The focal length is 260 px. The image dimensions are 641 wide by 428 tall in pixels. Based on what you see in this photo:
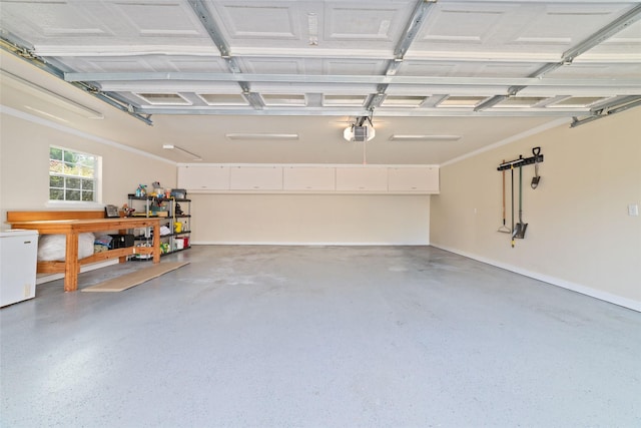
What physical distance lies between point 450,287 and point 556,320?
120cm

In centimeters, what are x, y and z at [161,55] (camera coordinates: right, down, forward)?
(-133, -133, 214)

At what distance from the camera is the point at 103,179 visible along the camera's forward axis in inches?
196

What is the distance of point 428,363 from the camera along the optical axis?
5.88 ft

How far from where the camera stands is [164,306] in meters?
2.84

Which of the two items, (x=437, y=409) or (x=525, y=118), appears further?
(x=525, y=118)

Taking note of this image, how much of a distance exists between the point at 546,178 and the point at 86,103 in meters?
6.57

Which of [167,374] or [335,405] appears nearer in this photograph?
[335,405]

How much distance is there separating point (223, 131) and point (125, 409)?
3961 millimetres

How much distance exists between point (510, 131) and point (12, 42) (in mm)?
6045

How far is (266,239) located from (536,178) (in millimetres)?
6736

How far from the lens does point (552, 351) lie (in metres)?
1.97

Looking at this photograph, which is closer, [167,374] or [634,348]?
[167,374]

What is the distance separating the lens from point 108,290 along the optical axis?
333 cm

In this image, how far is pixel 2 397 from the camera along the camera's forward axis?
144 cm

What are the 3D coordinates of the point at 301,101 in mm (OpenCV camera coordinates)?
(-222, -1344, 3055)

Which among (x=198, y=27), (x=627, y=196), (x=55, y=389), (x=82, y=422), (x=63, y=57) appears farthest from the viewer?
(x=627, y=196)

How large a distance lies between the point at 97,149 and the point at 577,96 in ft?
24.0

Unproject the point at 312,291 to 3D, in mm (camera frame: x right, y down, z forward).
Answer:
(-102, 1047, 3461)

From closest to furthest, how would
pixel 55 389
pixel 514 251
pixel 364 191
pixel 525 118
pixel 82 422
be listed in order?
pixel 82 422
pixel 55 389
pixel 525 118
pixel 514 251
pixel 364 191

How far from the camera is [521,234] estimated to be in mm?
4359

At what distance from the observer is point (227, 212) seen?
8148mm

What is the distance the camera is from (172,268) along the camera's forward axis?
463 centimetres
